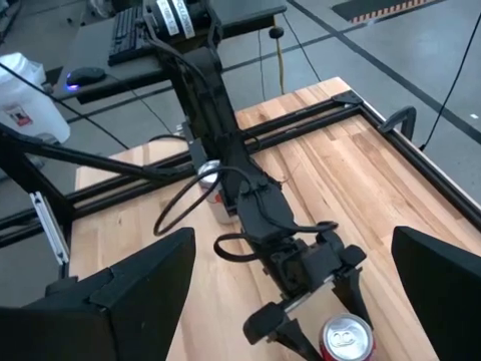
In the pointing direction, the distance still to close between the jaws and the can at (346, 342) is 17.3 cm.
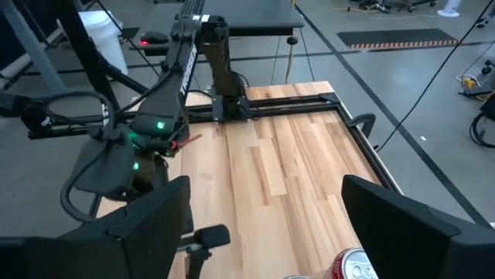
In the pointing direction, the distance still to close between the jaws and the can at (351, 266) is 10.4 cm.
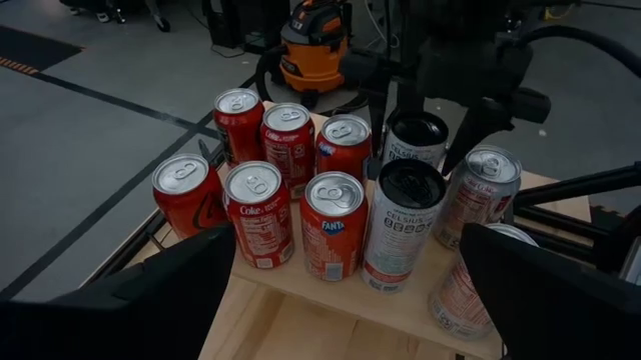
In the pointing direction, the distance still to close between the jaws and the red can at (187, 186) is 19.3 cm.
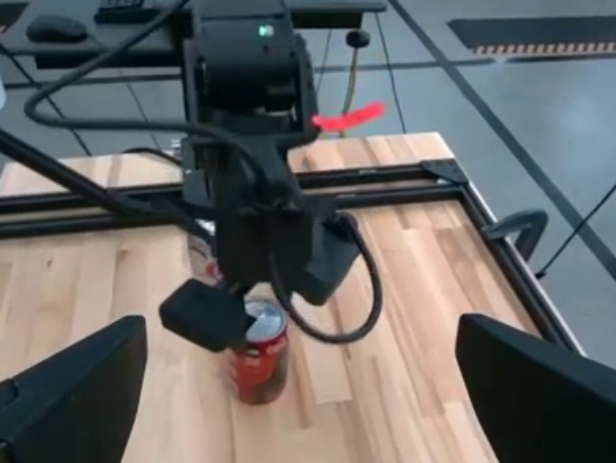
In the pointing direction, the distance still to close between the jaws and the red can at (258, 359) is 32.9 cm.
